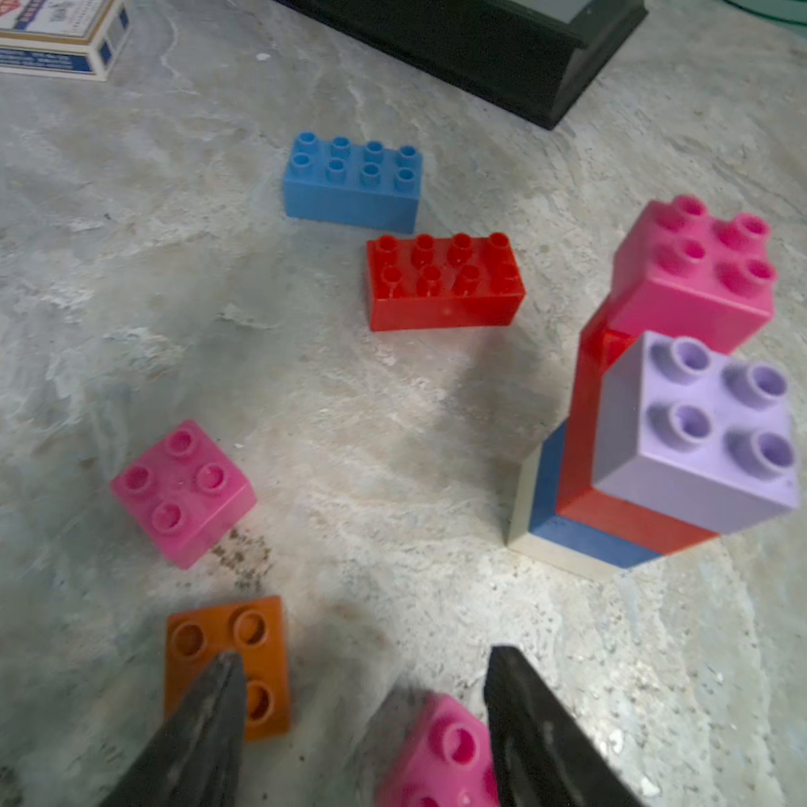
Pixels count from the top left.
The photo shows the lilac brick at pixel 697,458, relative to the pink brick at pixel 185,491, on the right.
Toward the lilac brick at pixel 697,458, the orange square brick at pixel 244,626 must move in the image in this vertical direction: up.
The vertical direction in the image that takes the gripper toward the blue brick at pixel 347,183 is up.
The sideways direction that takes the gripper away from the orange square brick at pixel 244,626 is right.
Relative to the blue brick at pixel 347,183, the lilac brick at pixel 697,458 in camera depth is closer.
